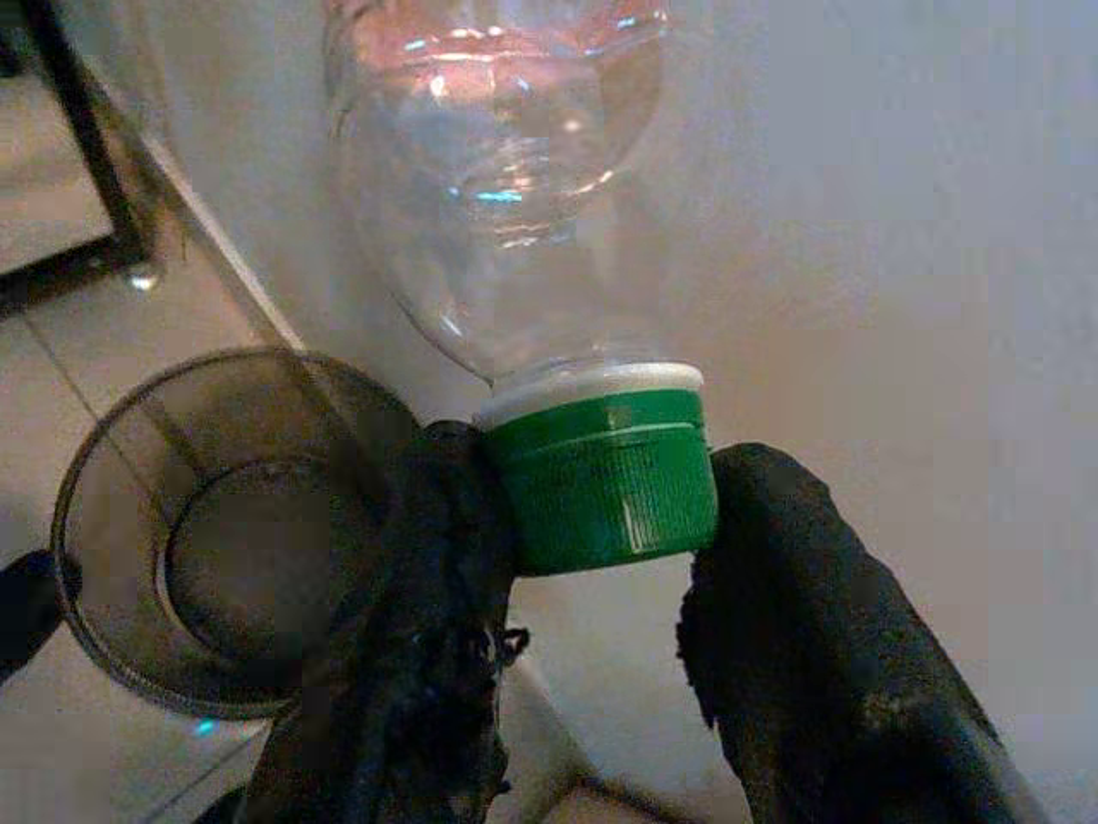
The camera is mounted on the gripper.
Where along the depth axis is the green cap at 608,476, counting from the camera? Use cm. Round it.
8 centimeters
